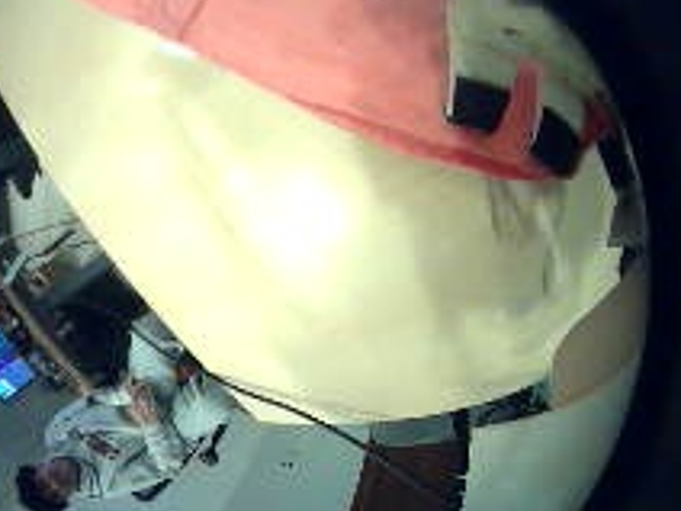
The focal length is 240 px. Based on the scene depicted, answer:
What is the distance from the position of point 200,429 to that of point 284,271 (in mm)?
821

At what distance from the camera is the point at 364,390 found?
0.725 ft

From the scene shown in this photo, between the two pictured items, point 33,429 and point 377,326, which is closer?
point 377,326

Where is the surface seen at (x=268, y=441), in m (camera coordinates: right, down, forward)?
(-0.399, 1.417, 1.491)

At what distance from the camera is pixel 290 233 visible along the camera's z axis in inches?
6.01

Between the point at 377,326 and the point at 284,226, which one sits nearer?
the point at 284,226

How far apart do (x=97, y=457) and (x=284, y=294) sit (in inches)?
35.04

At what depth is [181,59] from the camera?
0.325 feet

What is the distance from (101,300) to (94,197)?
1.667m

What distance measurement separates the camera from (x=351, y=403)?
0.235m

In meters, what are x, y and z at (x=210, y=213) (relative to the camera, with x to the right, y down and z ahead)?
(-0.087, -0.031, 0.149)

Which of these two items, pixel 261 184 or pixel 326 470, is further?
pixel 326 470

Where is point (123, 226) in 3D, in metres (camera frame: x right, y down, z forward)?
(-0.192, -0.032, 0.158)

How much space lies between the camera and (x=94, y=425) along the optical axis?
36.6cm

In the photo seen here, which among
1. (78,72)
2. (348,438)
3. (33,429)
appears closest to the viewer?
(78,72)

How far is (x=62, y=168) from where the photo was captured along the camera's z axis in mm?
126

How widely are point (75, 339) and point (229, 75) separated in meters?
2.091

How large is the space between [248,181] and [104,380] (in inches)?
77.86

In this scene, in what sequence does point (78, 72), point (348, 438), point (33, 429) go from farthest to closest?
point (33, 429), point (348, 438), point (78, 72)

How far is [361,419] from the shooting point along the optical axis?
0.249 metres

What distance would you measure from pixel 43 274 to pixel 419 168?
2898mm

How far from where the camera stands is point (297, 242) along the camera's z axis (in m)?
0.156

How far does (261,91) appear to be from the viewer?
0.113m
